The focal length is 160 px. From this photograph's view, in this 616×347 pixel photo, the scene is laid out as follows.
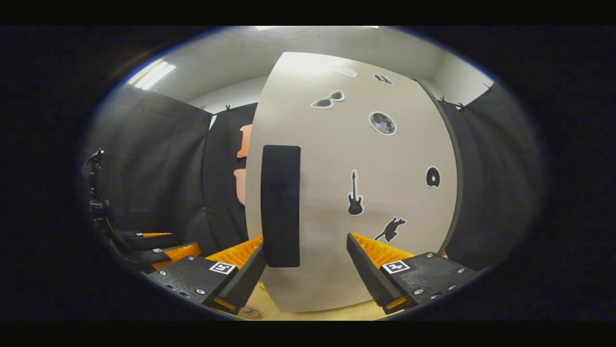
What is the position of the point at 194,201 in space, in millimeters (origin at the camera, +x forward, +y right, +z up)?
(652, -622, -149)

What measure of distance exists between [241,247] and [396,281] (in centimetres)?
11.3

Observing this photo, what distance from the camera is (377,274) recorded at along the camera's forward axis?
66 millimetres

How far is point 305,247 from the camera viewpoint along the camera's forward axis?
0.152 meters

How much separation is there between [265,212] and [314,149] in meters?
0.094

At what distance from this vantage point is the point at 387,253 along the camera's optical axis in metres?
0.092

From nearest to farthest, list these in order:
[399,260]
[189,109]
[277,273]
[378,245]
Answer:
[399,260]
[378,245]
[277,273]
[189,109]

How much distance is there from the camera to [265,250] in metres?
0.117

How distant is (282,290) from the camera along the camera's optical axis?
13.8 centimetres

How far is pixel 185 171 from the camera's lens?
65.1cm

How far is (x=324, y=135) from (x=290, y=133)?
0.130 feet

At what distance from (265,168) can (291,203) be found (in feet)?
0.127

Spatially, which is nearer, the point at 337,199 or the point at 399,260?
the point at 399,260

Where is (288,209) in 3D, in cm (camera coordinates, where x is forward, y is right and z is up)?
(12.5, -1.7, -3.0)

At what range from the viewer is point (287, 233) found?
0.403 feet

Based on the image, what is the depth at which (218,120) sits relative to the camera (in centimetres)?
95.2

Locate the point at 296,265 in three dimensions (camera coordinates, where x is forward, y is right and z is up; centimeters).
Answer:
(12.3, -1.2, -9.4)

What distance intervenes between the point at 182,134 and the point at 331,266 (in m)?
1.051

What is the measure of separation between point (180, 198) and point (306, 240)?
2.713 feet

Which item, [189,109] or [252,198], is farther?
[189,109]

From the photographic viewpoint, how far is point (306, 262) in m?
0.149

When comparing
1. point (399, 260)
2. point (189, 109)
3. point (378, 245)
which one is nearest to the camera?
point (399, 260)
